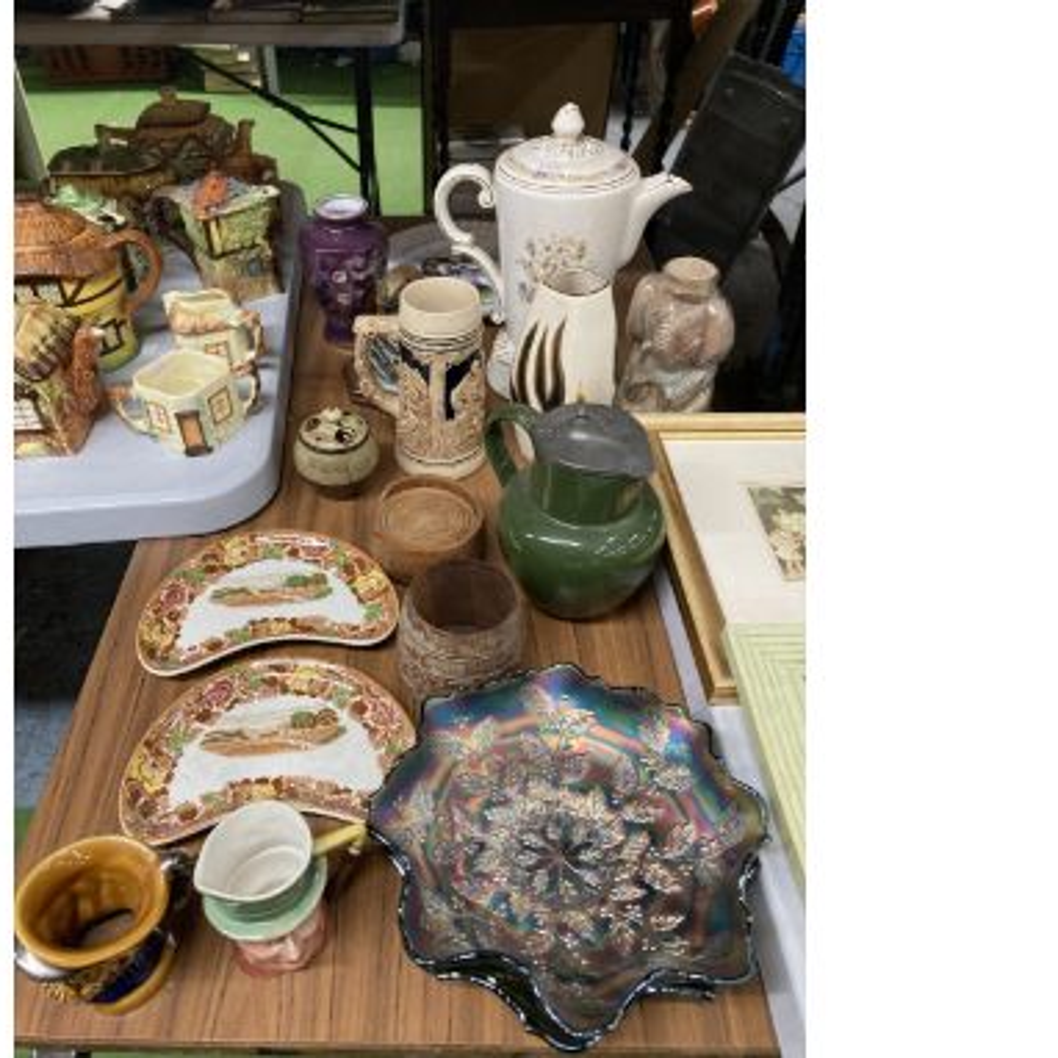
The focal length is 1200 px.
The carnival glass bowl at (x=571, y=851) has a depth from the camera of 71.3cm.
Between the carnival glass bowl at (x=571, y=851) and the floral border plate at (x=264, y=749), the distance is 20.7cm.
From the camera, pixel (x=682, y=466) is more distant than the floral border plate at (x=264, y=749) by 14.2cm.
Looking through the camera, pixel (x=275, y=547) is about 91.9cm away.
